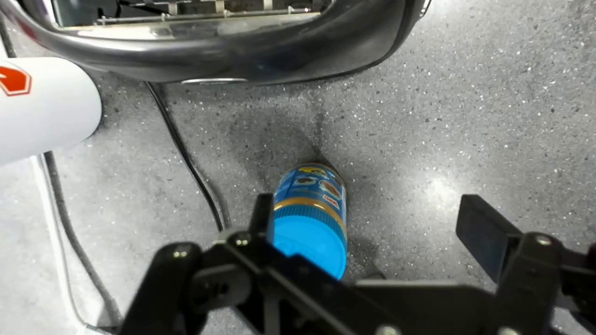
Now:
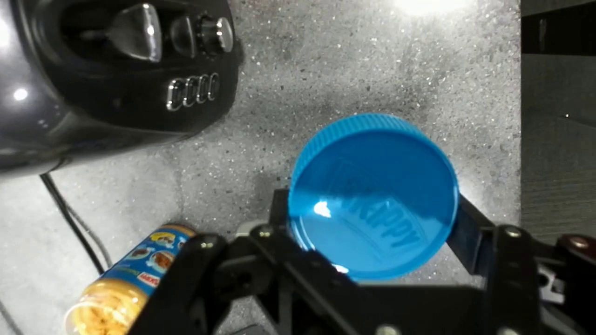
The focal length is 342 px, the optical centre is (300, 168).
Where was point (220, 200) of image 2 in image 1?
[361, 143]
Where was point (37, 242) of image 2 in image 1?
[145, 193]
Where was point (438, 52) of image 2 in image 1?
out of view
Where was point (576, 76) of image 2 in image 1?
out of view
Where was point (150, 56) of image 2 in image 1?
out of view
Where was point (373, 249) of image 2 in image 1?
out of view
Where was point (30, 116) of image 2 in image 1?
out of view
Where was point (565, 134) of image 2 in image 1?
hidden
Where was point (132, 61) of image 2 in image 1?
out of view
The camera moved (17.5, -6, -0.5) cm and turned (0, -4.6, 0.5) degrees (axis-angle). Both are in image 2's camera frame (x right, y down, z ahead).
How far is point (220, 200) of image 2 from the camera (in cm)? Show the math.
In image 1: (361, 143)
Lens distortion: small
Without the rotation = (361, 143) rotated by (0, 4.6, -0.5) degrees = (390, 142)
Shift in x = 390 - 220 = 170 px
Pixels from centre = 390 - 300 = 90 px
Depth = (focal length · move right - pixels from centre · move ahead) / shift = (342 · 17.5 - 90 · (-0.5)) / 170 = (5985 - (-45)) / 170 = 6030 / 170 = 35.5 cm
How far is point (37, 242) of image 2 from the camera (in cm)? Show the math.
In image 1: (145, 193)
Lens distortion: small
Without the rotation = (145, 193) rotated by (0, 4.6, -0.5) degrees = (177, 193)
Shift in x = 177 - 37 = 140 px
Pixels from centre = 177 - 300 = -123 px
Depth = (focal length · move right - pixels from centre · move ahead) / shift = (342 · 17.5 - (-123) · (-0.5)) / 140 = (5985 - 61.5) / 140 = 5923.5 / 140 = 42.3 cm
